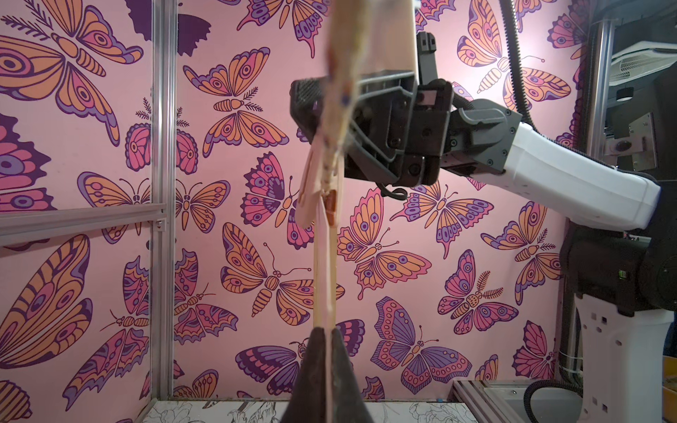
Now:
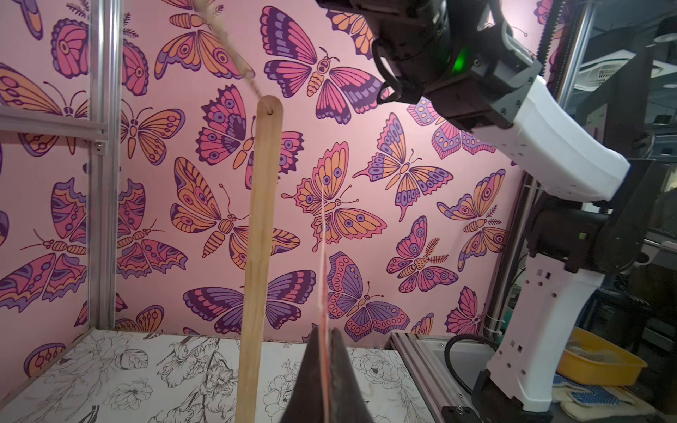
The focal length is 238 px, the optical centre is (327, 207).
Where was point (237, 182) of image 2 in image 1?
[280, 239]
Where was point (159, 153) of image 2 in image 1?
[209, 222]
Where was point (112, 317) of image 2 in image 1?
[171, 385]
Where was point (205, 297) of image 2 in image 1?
[256, 357]
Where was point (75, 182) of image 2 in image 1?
[140, 259]
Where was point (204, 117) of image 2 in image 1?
[247, 184]
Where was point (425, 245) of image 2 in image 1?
[476, 280]
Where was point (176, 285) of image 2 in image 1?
[228, 347]
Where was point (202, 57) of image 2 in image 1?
[242, 133]
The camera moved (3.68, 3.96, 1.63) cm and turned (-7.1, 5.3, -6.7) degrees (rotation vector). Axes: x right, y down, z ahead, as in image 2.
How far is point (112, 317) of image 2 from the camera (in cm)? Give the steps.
In image 1: (171, 385)
Lens distortion: small, but non-square pixels can throw off triangulation
Estimated depth ≈ 56.9 cm
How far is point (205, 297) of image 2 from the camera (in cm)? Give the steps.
In image 1: (256, 357)
Lens distortion: small, but non-square pixels can throw off triangulation
Estimated depth ≈ 59.4 cm
